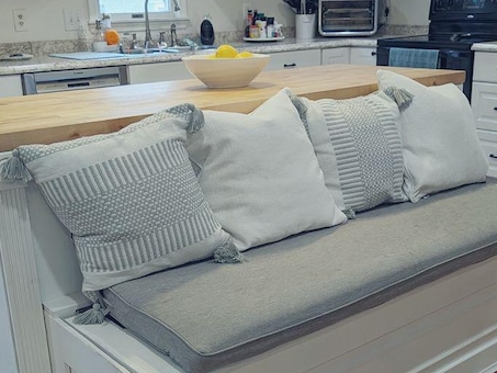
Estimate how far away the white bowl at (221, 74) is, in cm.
230.7
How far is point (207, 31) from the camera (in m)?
5.00
